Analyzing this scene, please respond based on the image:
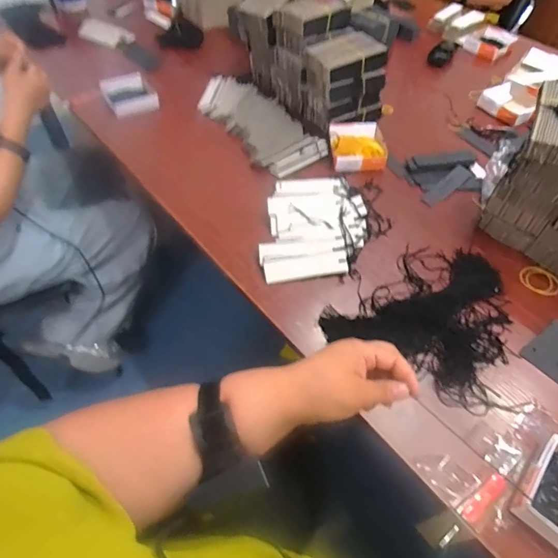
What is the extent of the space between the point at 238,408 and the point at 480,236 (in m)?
0.541

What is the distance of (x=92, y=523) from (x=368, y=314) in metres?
0.413

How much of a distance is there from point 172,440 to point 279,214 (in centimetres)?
42.5

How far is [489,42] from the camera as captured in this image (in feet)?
3.803

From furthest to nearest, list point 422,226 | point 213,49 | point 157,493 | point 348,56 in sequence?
point 213,49 > point 348,56 > point 422,226 > point 157,493

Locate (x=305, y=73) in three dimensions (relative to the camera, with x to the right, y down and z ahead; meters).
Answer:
(0.055, -0.425, 0.851)

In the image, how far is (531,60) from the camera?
3.346 feet

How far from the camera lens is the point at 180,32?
110.8cm

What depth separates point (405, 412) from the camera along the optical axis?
0.500 m

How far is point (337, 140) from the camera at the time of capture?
0.837m

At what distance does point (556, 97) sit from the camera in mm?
565

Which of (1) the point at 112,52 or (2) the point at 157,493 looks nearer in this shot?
(2) the point at 157,493

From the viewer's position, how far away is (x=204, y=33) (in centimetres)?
112.4

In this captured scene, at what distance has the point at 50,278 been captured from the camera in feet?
2.996

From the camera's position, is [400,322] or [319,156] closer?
[400,322]

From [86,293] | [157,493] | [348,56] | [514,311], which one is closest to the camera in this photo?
[157,493]

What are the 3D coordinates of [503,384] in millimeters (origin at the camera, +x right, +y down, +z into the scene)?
(289, 135, 530)

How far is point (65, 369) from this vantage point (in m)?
1.104

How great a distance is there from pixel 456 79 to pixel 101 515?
1185mm

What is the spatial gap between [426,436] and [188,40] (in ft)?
3.687

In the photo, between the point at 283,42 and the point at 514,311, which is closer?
the point at 514,311

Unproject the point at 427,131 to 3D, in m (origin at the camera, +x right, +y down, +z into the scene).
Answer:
(0.323, -0.320, 0.896)

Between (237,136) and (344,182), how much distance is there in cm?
27.1
